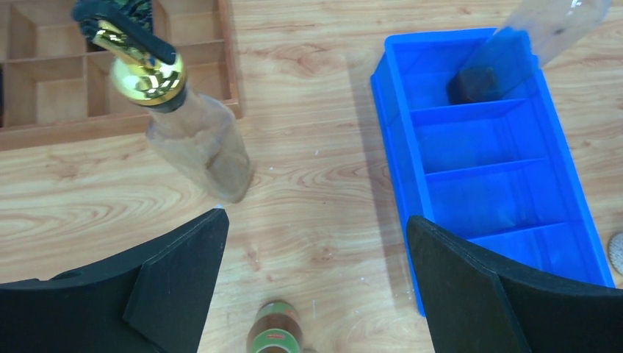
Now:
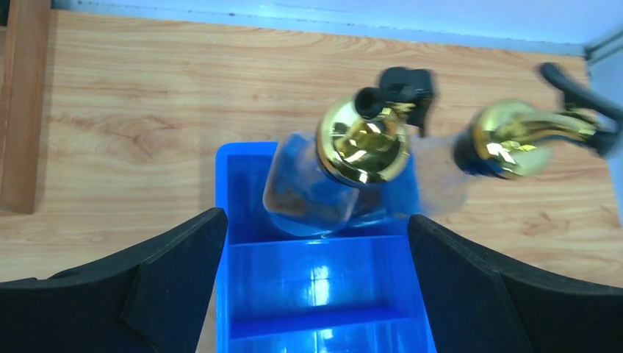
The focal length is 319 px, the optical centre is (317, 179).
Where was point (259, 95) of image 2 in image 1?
[381, 20]
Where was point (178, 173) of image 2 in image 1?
[335, 82]
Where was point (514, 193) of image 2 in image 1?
[605, 76]
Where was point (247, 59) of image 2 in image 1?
out of view
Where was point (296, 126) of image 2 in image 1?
hidden
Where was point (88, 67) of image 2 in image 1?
[256, 14]
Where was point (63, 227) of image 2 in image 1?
[263, 126]
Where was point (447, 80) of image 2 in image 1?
out of view
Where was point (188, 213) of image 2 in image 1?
[348, 110]
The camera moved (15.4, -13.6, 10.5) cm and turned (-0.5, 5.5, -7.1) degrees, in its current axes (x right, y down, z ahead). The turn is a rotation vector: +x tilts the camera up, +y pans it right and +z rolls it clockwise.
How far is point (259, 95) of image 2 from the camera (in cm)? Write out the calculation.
In image 1: (381, 20)
Lens distortion: small
Without the rotation = (381, 20) rotated by (0.5, -5.5, 7.1) degrees = (369, 26)
Disparity in x = 369 − 259 = 110 px
Pixels from centre = 369 − 317 = 52 px
Depth = (focal length × move right − pixels from centre × move ahead) ÷ disparity = (319 × 15.4 − 52 × 10.5) ÷ 110 = (4912.6 − 546) ÷ 110 = 4366.6 ÷ 110 = 39.7 cm
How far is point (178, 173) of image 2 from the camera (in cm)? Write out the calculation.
In image 1: (335, 82)
Lens distortion: small
Without the rotation = (335, 82) rotated by (0.5, -5.5, 7.1) degrees = (316, 80)
Disparity in x = 316 − 178 = 138 px
Pixels from centre = 316 − 317 = -1 px
Depth = (focal length × move right − pixels from centre × move ahead) ÷ disparity = (319 × 15.4 − (-1) × 10.5) ÷ 138 = (4912.6 − (-10.5)) ÷ 138 = 4923.1 ÷ 138 = 35.7 cm
